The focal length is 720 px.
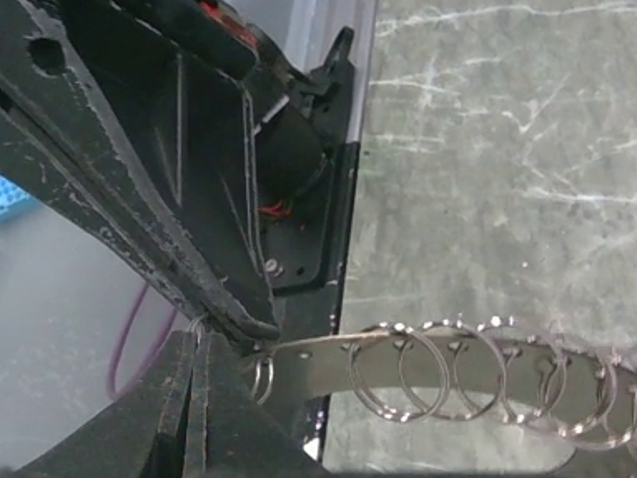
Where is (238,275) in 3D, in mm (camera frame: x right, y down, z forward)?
(-19, 9, 171)

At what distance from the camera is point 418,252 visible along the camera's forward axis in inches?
18.11

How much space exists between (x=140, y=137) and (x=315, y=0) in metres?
0.52

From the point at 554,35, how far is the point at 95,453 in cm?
46.8

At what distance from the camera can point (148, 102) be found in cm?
18.7

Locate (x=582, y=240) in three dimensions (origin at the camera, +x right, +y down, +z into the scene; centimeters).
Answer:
(13.9, 0.1, 40.4)

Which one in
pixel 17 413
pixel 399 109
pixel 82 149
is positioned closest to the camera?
pixel 82 149

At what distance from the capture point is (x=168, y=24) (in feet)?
0.62

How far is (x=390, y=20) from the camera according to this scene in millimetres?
591

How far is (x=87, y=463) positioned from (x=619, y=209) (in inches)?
14.77

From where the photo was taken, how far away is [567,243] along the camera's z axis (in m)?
0.41

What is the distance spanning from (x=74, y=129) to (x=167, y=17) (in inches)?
1.82

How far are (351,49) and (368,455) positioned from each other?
1.086 ft

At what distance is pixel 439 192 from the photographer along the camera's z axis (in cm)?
47.5

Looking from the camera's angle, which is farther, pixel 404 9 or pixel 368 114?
pixel 404 9

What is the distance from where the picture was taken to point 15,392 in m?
0.63

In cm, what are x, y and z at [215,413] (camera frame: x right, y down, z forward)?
(-1.4, 2.3, 9.5)

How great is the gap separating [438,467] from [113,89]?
0.28 m

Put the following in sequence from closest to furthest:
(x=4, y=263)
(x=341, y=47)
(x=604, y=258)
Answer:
(x=604, y=258), (x=341, y=47), (x=4, y=263)

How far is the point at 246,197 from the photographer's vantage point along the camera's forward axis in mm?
190

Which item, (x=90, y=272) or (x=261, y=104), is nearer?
(x=261, y=104)

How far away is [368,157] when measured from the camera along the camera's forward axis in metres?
0.53

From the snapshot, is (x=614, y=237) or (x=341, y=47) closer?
(x=614, y=237)
